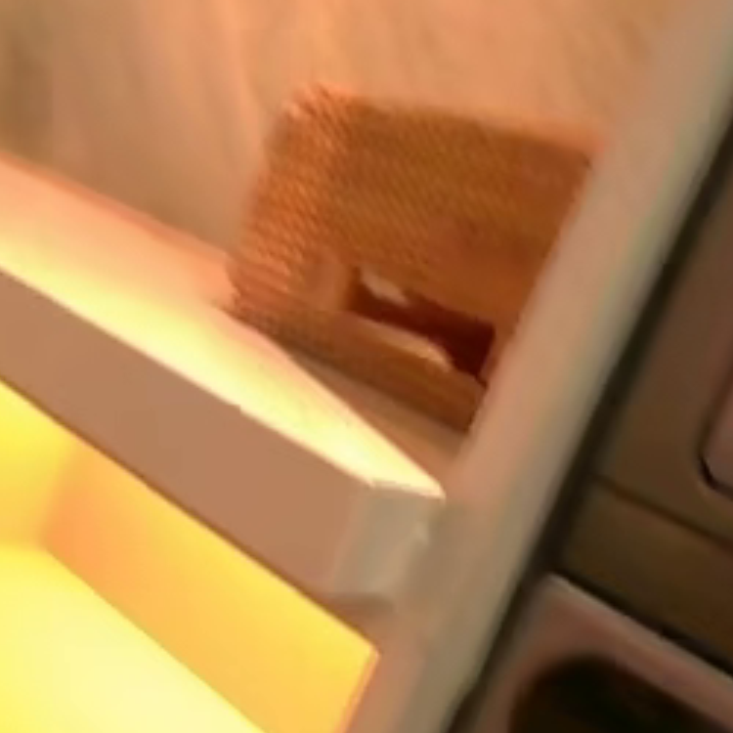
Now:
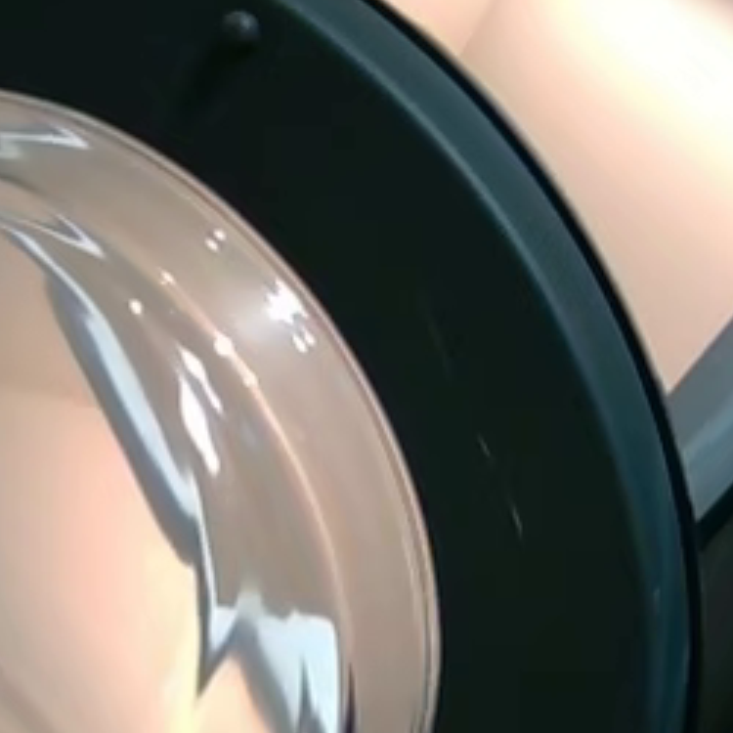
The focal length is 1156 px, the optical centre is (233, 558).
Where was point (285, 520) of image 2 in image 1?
out of view
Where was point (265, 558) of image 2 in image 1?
out of view
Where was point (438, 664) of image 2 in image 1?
out of view
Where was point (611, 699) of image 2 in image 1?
out of view
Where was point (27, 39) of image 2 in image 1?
out of view
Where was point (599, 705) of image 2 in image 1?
out of view
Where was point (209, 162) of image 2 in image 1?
out of view
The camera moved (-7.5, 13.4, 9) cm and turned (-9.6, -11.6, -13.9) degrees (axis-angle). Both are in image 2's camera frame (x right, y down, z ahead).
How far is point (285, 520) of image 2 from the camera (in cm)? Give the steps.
Same point in image 1: out of view, so can't triangulate
Depth by eye ≈ 28.1 cm
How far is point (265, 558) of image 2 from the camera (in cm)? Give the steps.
Same point in image 1: out of view, so can't triangulate
Depth by eye ≈ 28.6 cm
